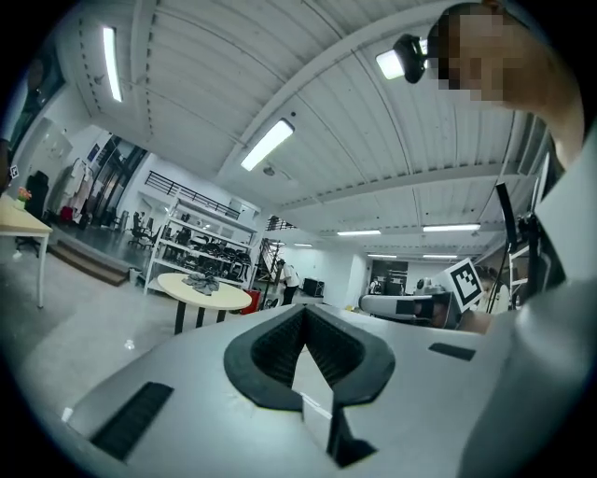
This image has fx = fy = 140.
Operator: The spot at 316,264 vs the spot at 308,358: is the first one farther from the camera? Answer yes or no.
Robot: yes
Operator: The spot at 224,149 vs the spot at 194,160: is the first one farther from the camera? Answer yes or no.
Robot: no
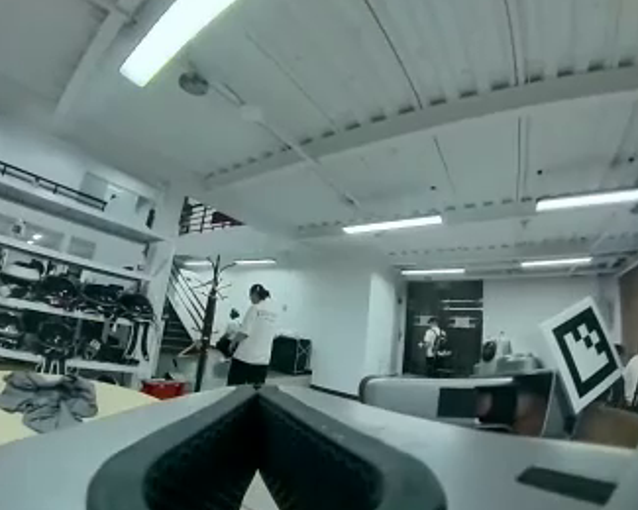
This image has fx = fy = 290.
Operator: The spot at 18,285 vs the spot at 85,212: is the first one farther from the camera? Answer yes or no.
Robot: no
